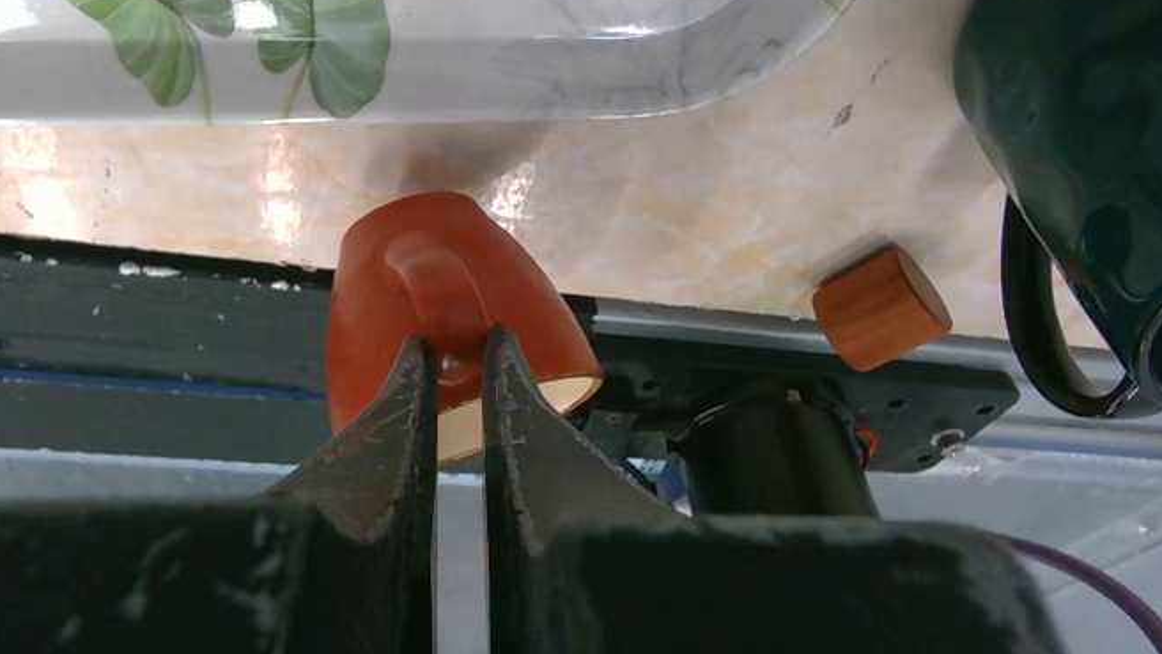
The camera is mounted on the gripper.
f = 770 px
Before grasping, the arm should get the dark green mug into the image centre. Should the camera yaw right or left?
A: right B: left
A
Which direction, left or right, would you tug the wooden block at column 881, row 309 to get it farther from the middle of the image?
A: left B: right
B
